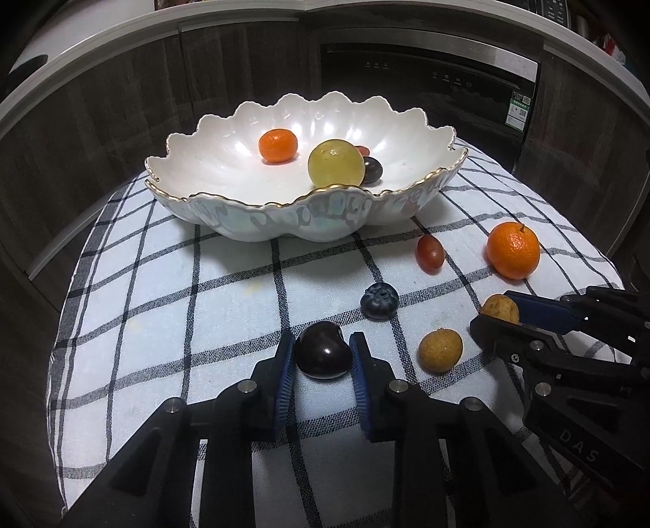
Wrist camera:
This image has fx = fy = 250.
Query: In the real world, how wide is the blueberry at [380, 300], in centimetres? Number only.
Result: 2.2
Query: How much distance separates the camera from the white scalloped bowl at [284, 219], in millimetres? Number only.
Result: 121
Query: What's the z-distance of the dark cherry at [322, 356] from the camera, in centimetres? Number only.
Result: 10.4
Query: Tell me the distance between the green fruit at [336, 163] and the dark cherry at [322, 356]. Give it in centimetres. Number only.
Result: 14.2
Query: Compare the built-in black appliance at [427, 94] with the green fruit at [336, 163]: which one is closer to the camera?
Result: green fruit
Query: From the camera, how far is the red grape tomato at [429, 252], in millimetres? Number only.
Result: 153
